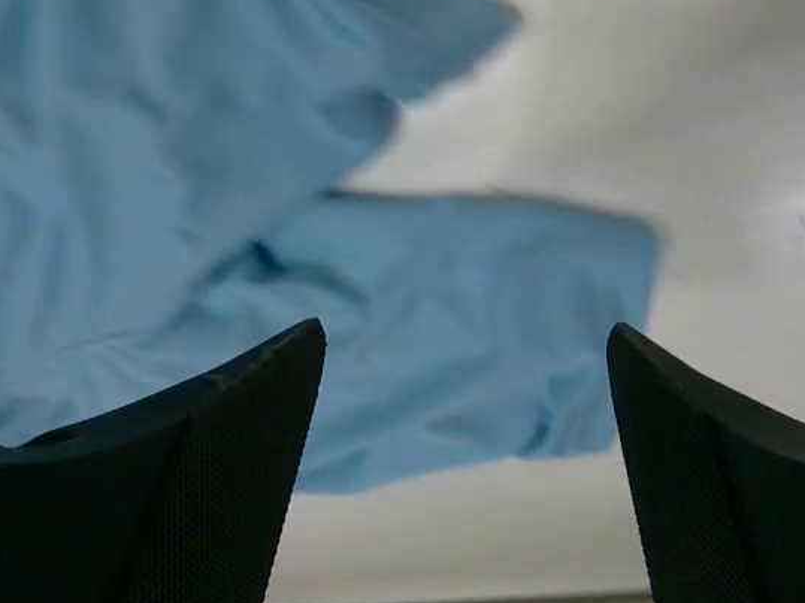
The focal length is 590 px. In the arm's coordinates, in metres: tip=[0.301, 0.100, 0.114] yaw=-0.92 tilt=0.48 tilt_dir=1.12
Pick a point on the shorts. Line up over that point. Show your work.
Shorts: at (444, 338)
Where the gripper would land: (532, 199)
Error right in the picture ≈ -0.040 m
Error up in the picture ≈ -0.073 m
Picture right, in the arm's axes = (cos(yaw), sin(yaw)) = (cos(-0.92), sin(-0.92)) = (0.606, -0.796)
Picture up, in the arm's axes = (-sin(yaw), cos(yaw)) = (0.796, 0.606)
Move = error right × picture right + error up × picture up = -0.040 × (0.606, -0.796) + (-0.073) × (0.796, 0.606) = (-0.082, -0.012) m
Goal = tip + move = (0.301, 0.100) + (-0.082, -0.012) = (0.219, 0.088) m
Length of the move = √((-0.082)² + (-0.012)²) = 0.083 m
Lined up to begin with (within 0.02 m)? 0.083 ≥ 0.02, so no
